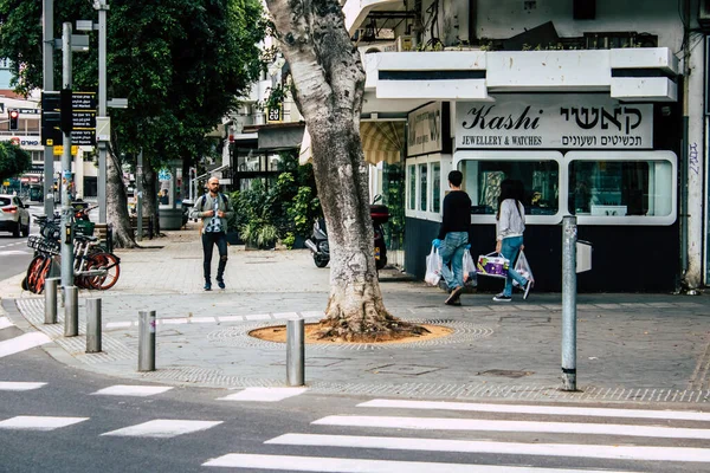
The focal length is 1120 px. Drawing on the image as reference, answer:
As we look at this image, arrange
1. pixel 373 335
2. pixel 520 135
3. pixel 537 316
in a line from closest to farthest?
pixel 373 335 < pixel 537 316 < pixel 520 135

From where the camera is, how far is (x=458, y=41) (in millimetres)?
17469

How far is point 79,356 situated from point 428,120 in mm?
8913

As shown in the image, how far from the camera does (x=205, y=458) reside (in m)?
6.62

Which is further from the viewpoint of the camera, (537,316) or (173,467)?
(537,316)

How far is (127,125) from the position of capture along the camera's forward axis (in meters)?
33.6

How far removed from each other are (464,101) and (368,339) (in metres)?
5.88

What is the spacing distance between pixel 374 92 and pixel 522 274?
3.62m

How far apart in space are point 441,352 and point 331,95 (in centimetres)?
308

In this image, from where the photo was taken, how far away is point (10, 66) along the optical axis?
3556 cm

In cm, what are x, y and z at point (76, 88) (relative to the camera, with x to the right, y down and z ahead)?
(-808, -431, 3253)

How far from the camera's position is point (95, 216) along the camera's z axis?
2906 inches

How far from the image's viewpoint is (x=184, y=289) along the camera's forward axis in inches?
744

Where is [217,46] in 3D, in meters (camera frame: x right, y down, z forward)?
(-4.21, -5.79, 34.22)

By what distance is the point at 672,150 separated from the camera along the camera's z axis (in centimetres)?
1691

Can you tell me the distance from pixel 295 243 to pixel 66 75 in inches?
607

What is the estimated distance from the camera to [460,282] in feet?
50.3

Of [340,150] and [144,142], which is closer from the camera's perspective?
[340,150]

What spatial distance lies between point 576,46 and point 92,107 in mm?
7369

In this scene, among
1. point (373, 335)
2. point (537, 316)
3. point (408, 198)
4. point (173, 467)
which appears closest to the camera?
point (173, 467)

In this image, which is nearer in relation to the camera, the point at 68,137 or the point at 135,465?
the point at 135,465

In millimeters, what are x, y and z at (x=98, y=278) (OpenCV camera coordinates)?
(-4253, 697, 18625)

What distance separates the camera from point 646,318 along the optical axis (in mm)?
13922
